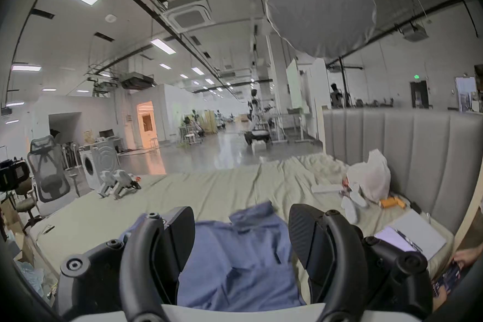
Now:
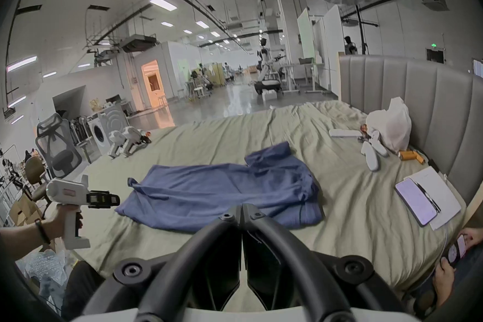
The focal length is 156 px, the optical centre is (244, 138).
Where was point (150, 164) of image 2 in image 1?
[139, 213]
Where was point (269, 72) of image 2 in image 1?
[259, 122]
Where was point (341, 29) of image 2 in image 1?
[327, 77]
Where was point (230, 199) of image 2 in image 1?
[215, 257]
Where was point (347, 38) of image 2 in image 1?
[333, 85]
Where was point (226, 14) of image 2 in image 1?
[221, 62]
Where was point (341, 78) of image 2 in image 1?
[325, 131]
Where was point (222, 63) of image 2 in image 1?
[214, 110]
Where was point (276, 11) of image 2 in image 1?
[267, 61]
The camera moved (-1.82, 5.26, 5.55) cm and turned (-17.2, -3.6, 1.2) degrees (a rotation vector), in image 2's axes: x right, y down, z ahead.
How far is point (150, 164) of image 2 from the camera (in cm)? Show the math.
In image 1: (139, 213)
Lens distortion: too large to triangulate
Depth by eye ≈ 68.5 cm
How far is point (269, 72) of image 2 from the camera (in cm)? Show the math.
In image 1: (259, 122)
Lens distortion: small
Corrected for the turn = (259, 122) rotated by (17.2, 3.6, -1.2) degrees = (270, 71)
Shift in x = 270 − 269 = 1 px, too small to triangulate
Depth by eye ≈ 407.2 cm
